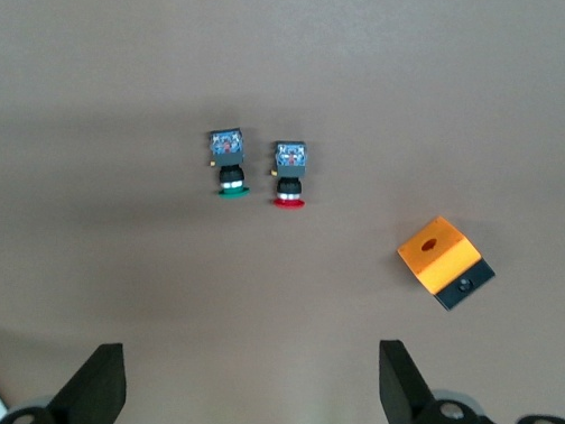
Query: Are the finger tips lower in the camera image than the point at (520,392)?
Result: no
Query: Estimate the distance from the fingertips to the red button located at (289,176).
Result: 35.1 centimetres
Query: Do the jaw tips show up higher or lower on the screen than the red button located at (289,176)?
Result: lower
